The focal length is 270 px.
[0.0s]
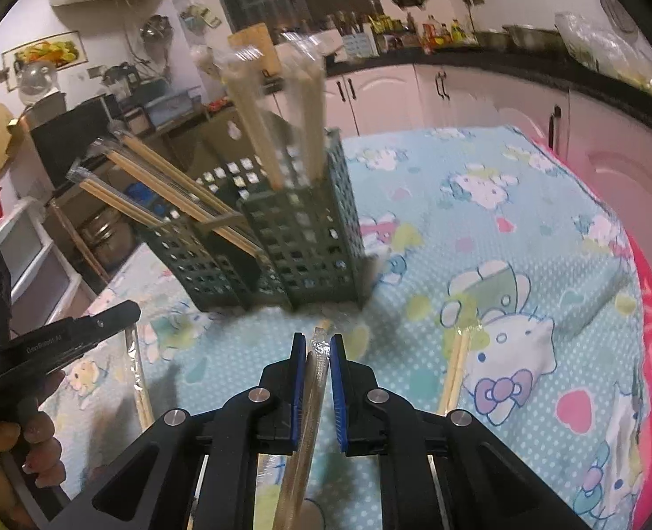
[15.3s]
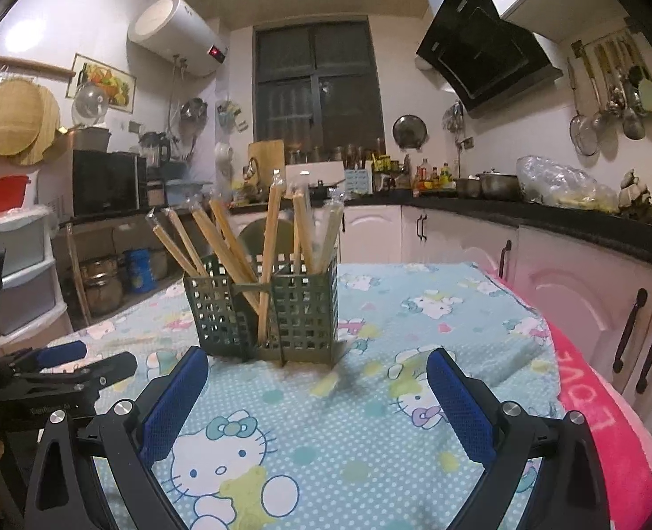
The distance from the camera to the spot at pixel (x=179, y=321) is 41 cm.
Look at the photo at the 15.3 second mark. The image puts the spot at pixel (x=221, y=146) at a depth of 194 cm.
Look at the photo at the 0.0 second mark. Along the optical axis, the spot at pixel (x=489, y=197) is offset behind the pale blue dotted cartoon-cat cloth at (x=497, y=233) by 5 cm.
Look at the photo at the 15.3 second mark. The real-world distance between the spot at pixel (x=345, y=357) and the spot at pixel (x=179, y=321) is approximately 30 cm.
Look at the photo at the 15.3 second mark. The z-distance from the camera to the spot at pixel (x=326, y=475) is 15 cm.
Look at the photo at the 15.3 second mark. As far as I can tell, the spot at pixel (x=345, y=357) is 30 cm from the camera.
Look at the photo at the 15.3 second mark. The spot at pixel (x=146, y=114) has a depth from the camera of 133 cm.
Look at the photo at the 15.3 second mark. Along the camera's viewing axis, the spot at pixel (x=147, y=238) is 149 cm out.
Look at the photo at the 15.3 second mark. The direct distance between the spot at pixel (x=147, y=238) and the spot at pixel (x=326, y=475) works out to 180 cm.
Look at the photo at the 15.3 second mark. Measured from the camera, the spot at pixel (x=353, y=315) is 41 cm away.
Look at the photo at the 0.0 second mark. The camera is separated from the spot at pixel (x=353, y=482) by 12 cm.
